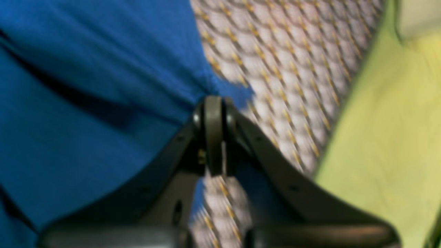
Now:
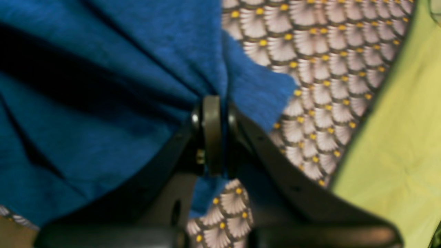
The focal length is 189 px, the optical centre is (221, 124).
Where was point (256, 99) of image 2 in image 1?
hidden
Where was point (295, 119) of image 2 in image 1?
hidden
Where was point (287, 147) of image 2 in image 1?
hidden
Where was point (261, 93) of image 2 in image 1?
hidden
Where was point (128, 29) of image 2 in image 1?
[90, 95]
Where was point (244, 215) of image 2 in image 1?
out of view
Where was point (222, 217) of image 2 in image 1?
out of view
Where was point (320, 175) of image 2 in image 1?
hidden
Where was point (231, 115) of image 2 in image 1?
on the gripper
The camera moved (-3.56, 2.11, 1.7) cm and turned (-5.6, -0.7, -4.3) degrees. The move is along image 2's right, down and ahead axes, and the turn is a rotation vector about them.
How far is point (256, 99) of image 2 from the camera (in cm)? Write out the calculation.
In image 1: hidden, so can't triangulate
Depth by eye ≈ 16.5 cm
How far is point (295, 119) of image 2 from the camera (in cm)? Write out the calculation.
In image 1: hidden, so can't triangulate
Depth by eye ≈ 20.3 cm
